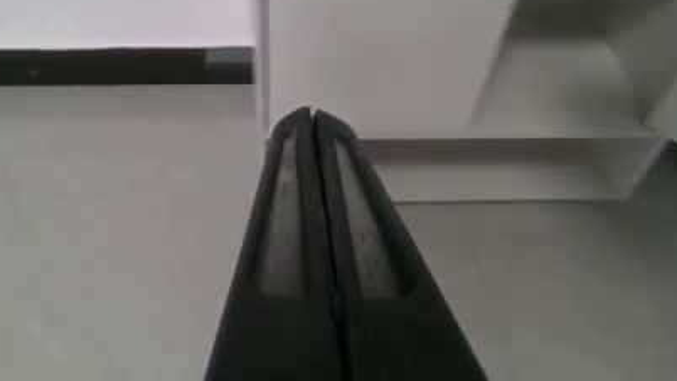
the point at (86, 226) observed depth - 65.2cm
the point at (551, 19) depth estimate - 77.3cm
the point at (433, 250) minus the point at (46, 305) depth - 11.0cm
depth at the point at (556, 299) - 67.3cm
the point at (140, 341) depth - 57.3cm
